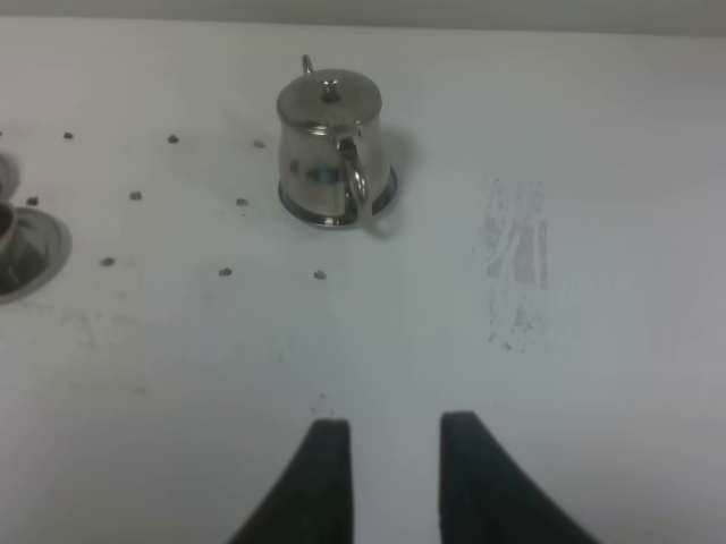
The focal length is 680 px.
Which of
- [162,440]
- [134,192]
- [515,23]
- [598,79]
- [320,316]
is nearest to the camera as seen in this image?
[162,440]

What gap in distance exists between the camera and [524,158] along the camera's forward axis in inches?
22.35

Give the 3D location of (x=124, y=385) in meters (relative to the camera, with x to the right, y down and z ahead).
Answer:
(-0.152, 0.071, 0.442)

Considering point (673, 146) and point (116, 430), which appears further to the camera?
point (673, 146)

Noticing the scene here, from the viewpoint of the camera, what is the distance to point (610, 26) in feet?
2.359

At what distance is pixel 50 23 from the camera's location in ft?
2.489

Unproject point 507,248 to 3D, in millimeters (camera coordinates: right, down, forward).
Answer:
(107, -20, 503)

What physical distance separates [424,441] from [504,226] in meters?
0.190

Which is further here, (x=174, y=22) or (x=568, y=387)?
(x=174, y=22)

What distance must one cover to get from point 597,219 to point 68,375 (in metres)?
0.390

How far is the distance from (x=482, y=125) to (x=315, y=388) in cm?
29.6

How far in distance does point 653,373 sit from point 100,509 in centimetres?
33.8

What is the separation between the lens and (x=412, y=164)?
22.46 inches

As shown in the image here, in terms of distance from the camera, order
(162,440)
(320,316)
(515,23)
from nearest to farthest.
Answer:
1. (162,440)
2. (320,316)
3. (515,23)

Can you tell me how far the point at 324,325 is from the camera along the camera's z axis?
0.465m

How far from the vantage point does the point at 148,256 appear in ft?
1.690

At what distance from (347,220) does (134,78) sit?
0.306m

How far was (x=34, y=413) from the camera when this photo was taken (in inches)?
16.99

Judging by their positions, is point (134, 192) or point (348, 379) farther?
point (134, 192)

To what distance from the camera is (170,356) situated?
0.455m

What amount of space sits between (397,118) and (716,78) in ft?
0.966

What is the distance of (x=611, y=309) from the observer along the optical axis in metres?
0.462

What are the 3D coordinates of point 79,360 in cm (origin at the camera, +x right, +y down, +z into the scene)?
(-18.6, 5.6, 45.6)
